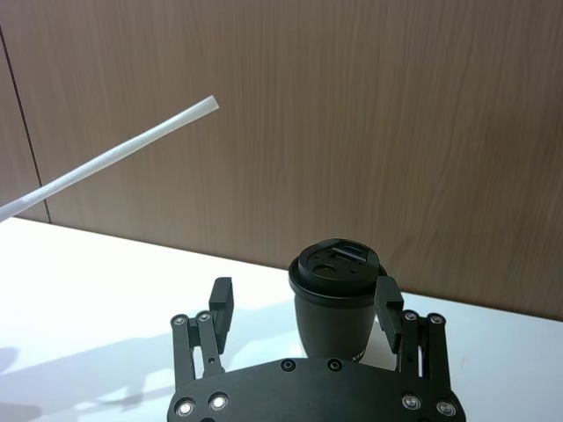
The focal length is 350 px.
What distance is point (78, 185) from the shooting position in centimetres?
57.1

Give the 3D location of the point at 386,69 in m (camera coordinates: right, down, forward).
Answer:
(0.109, -0.149, 0.362)

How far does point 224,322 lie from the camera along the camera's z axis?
5.88 inches

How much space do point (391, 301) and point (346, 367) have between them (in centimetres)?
4.4

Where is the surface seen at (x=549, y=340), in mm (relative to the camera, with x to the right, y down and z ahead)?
(287, 140, 369)

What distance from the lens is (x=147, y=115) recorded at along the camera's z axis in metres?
0.478

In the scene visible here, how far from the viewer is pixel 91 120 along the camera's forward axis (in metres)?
0.513

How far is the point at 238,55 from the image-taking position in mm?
407

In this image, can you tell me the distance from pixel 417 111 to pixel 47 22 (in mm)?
508

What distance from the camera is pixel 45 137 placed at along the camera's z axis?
1.826ft

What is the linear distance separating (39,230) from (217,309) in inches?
23.59

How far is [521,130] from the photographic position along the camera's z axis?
0.342 metres

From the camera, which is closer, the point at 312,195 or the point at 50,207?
the point at 312,195

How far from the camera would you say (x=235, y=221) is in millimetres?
495

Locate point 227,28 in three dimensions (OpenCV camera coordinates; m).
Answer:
(-0.065, -0.213, 0.399)

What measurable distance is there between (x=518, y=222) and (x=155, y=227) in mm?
493

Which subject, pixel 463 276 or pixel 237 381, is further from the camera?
pixel 463 276

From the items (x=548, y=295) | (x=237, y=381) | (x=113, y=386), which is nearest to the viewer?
(x=237, y=381)

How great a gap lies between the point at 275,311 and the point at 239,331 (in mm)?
51

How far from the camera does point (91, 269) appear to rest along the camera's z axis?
49.0cm

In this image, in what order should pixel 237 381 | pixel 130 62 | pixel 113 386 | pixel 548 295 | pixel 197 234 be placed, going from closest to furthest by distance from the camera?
pixel 237 381 → pixel 113 386 → pixel 548 295 → pixel 130 62 → pixel 197 234

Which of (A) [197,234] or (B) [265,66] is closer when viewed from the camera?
(B) [265,66]

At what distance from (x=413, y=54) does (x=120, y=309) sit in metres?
0.435
